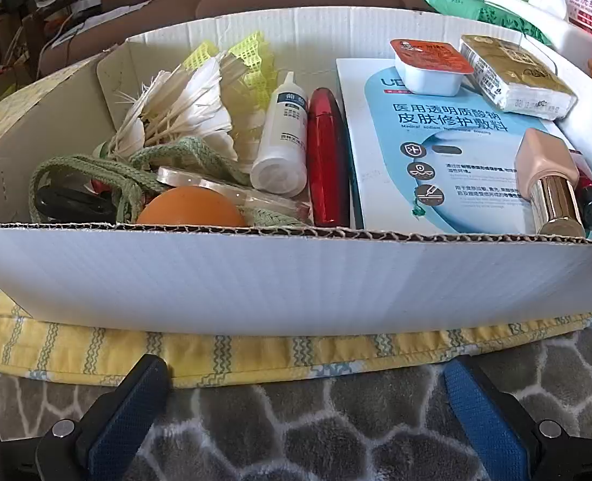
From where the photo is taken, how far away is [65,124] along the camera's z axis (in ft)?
0.524

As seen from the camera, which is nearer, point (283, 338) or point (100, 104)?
point (283, 338)

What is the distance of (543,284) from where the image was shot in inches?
2.97

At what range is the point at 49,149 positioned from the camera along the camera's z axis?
14.7 cm

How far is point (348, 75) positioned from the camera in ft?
0.584

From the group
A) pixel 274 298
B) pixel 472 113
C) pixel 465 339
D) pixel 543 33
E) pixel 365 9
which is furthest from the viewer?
pixel 543 33

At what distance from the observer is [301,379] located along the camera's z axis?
103mm

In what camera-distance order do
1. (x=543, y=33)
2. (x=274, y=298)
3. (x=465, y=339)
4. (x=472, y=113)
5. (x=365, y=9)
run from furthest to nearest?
(x=543, y=33), (x=365, y=9), (x=472, y=113), (x=465, y=339), (x=274, y=298)

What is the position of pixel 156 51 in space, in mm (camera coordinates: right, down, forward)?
(-94, -129, 185)

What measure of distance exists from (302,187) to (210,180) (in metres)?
0.041

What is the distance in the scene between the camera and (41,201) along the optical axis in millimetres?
105

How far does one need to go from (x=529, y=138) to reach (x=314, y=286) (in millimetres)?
108

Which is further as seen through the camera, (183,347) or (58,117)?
(58,117)

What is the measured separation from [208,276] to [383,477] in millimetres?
79

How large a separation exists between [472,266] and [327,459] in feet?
0.232

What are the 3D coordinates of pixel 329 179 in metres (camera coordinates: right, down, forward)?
(0.014, -0.026, 0.137)

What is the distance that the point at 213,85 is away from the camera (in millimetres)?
128

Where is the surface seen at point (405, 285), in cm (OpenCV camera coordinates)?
(2.6, 1.0, 7.5)

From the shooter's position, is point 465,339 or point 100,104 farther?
point 100,104

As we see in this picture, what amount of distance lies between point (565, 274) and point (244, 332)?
0.335 ft

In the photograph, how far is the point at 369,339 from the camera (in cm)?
10.8

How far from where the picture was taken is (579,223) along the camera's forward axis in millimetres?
79

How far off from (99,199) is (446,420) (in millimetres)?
155
